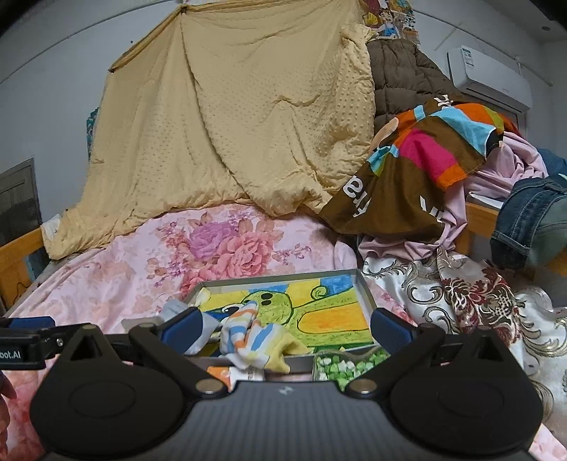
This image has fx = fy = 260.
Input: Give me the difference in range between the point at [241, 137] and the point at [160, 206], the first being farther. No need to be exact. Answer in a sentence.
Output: The front-to-back separation from the point at [160, 206] back to the point at [241, 137] is 140 mm.
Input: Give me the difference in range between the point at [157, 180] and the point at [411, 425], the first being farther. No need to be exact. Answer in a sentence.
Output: The front-to-back separation from the point at [411, 425] back to the point at [157, 180] is 717 mm.
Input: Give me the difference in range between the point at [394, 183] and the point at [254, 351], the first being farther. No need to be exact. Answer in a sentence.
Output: The front-to-back separation from the point at [254, 351] back to the point at [394, 183] is 240 mm.
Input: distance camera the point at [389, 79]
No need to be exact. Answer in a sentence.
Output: By my estimate, the point at [389, 79] is 627 mm from the camera.
